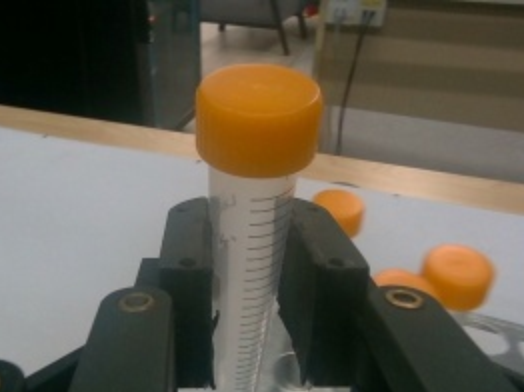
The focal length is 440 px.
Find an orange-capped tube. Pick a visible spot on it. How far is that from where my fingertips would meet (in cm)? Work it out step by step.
Where the fingertips would meet: at (247, 265), depth ~ 11.2 cm
Orange-capped tube: at (457, 271), depth ~ 13.5 cm
Forward = object depth - fingertip depth = 13.5 - 11.2 = 2.3 cm
Right of the fingertips ~ 6.7 cm
Down from the fingertips ~ 0.3 cm
Straight-line distance = sqrt(forward**2 + right**2 + down**2) = sqrt(2.3**2 + 6.7**2 + 0.3**2) = 7.1 cm
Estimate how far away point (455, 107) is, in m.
1.373
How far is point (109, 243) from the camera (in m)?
0.357
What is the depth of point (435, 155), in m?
1.945
